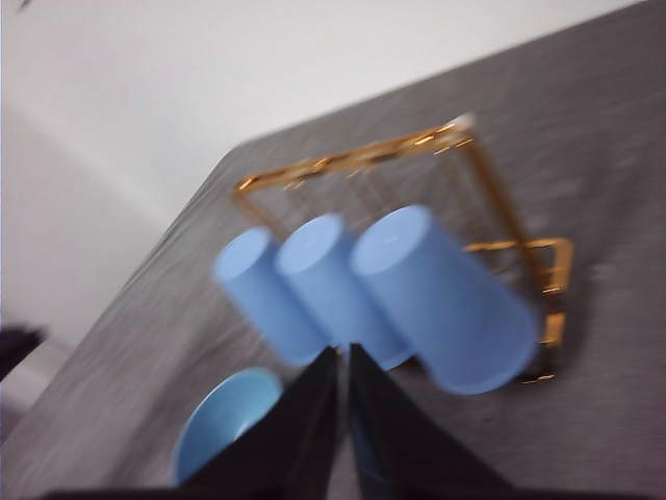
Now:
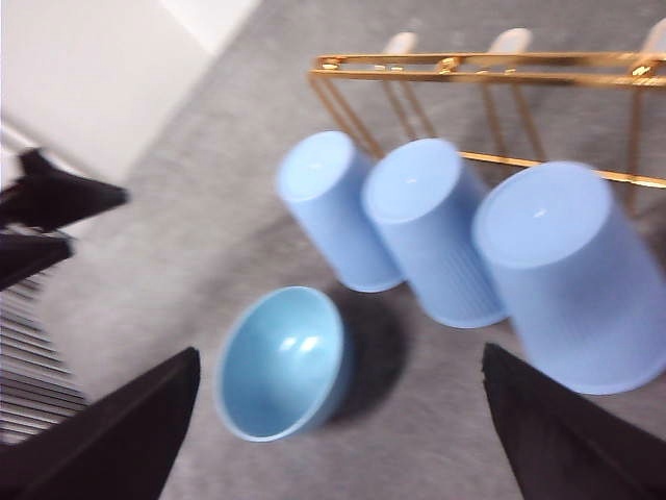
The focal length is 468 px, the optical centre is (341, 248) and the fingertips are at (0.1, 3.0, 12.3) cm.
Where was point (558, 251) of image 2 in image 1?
[402, 254]
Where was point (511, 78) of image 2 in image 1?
[361, 161]
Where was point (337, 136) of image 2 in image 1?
[258, 229]
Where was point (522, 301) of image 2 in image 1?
[394, 303]
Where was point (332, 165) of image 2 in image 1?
[255, 247]
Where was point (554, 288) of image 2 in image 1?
[405, 281]
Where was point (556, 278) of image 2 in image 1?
[404, 273]
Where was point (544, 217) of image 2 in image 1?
[395, 240]
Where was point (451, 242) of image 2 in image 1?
[347, 281]
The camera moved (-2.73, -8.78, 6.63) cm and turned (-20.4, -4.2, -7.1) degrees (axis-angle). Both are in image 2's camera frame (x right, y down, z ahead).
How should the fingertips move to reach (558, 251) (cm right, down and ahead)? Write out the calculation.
Match in image 1: (402, 254)
Lens distortion: small
Without the rotation = (402, 254) rotated by (20.4, 4.2, 7.1) degrees = (452, 91)
Disparity in y = 91 - 251 = -160 px
Pixels from centre = 91 - 248 = -157 px
Depth = (focal length * move down - pixels from centre * move ahead) / disparity = (468 * (-8.78) - (-157) * 6.63) / (-160) = (-4109.04 - (-1040.91)) / (-160) = -3068.13 / (-160) = 19.2 cm
Right of the camera = (x - centre x) * depth / focal length = (558 - 341) * 19.2 / 468 = 8.9 cm
Down from the camera = (y - centre y) * depth / focal length = (251 - 248) * 19.2 / 468 = 0.1 cm
From the fingertips = (right, down, depth) - fingertips = (8.9, 0.1, 19.2) - (0.1, 3.0, 12.3) = (8.8, -2.9, 6.9) cm
Between the fingers? no
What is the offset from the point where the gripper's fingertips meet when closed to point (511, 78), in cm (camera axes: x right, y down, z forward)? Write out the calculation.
Match in image 1: (361, 161)
Lens distortion: small
Without the rotation = (361, 161) rotated by (20.4, 4.2, 7.1) degrees = (425, -27)
Disparity in y = -27 - 78 = -105 px
Pixels from centre = -27 - 248 = -275 px
Depth = (focal length * move down - pixels from centre * move ahead) / disparity = (468 * (-8.78) - (-275) * 6.63) / (-105) = (-4109.04 - (-1823.25)) / (-105) = -2285.79 / (-105) = 21.8 cm
Right of the camera = (x - centre x) * depth / focal length = (511 - 341) * 21.8 / 468 = 7.9 cm
Down from the camera = (y - centre y) * depth / focal length = (78 - 248) * 21.8 / 468 = -7.9 cm
From the fingertips = (right, down, depth) - fingertips = (7.9, -7.9, 21.8) - (0.1, 3.0, 12.3) = (7.8, -10.9, 9.5) cm
Between the fingers? no
